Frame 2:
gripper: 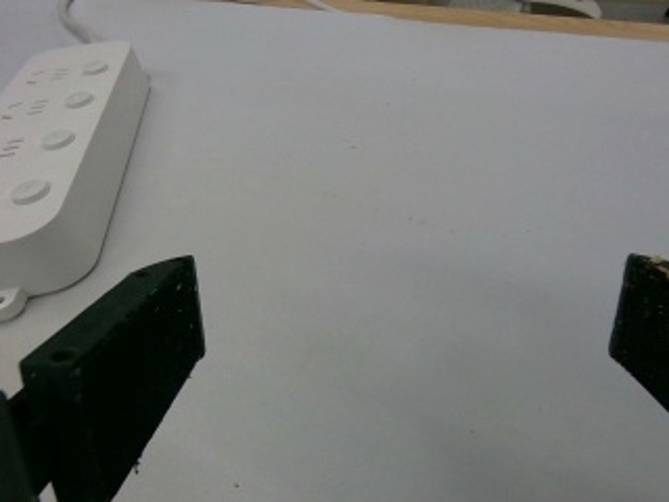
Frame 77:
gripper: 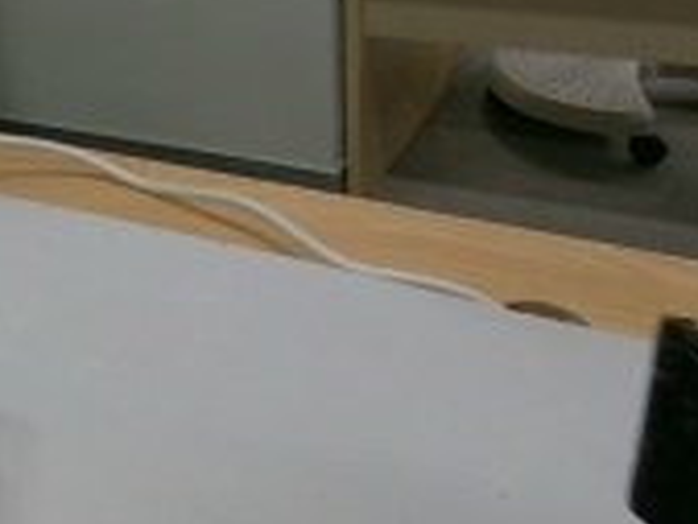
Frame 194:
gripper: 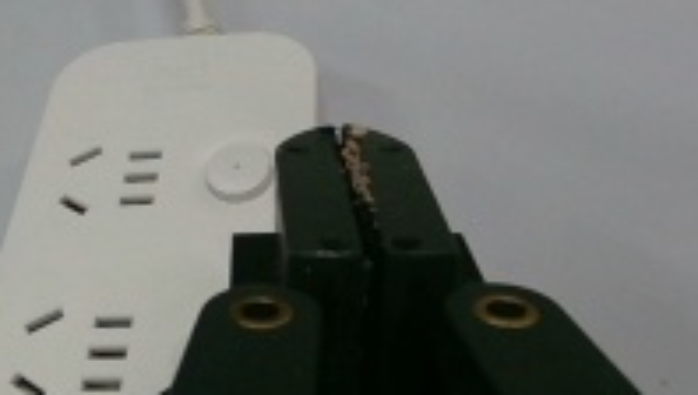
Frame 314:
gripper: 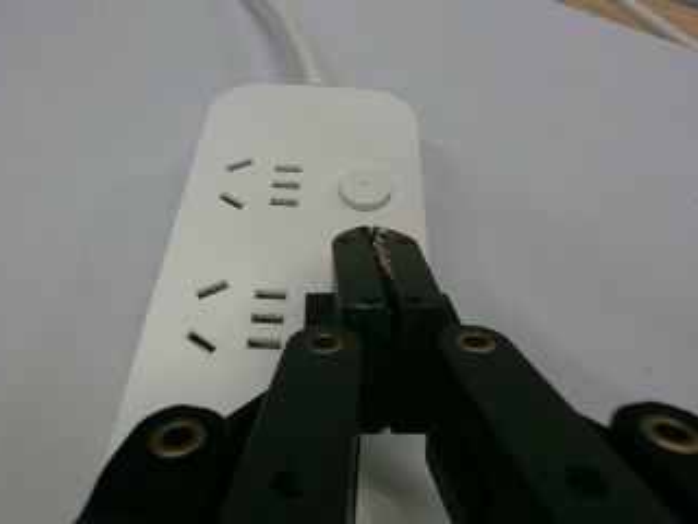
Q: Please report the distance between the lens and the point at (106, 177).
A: 17.7 cm
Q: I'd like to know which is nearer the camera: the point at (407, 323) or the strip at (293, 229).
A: the point at (407, 323)
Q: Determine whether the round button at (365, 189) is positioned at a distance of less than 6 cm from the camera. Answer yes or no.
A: no
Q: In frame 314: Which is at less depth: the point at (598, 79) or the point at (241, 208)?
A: the point at (241, 208)
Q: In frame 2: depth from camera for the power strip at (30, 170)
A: 21.1 cm
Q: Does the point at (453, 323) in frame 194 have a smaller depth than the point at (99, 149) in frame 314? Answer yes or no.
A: yes
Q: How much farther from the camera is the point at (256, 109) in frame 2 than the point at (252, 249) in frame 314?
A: 17.9 cm
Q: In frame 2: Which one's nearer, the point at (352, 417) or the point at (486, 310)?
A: the point at (352, 417)
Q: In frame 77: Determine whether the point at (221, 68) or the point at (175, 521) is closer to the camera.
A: the point at (175, 521)
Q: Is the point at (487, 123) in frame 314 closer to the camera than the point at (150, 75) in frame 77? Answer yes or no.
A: yes
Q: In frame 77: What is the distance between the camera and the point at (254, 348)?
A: 37.9 cm
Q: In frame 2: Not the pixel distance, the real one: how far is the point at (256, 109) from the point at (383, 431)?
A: 22.7 cm
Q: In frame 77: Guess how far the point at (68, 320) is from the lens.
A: 39.9 cm
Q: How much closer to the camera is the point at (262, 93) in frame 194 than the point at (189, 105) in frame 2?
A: 13.2 cm
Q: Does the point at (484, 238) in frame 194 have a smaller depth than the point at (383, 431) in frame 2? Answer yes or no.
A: no
